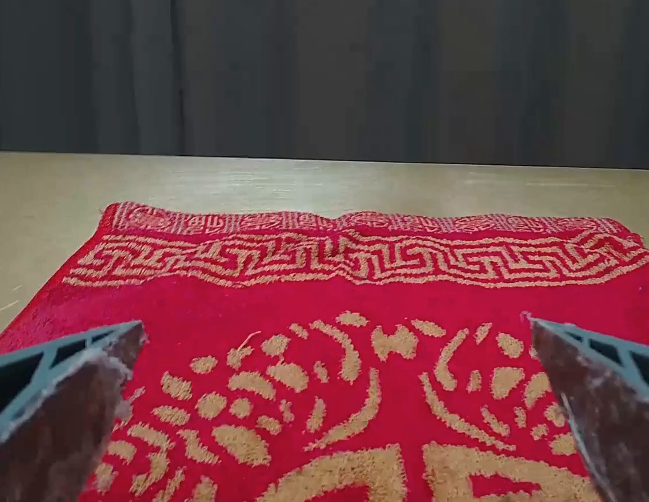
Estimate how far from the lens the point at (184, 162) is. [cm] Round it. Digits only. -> 46
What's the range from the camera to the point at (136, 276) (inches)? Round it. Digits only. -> 11
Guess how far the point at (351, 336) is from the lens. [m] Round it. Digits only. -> 0.23
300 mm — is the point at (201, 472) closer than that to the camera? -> Yes
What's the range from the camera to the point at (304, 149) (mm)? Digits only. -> 1036
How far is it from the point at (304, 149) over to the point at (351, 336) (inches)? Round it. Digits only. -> 33
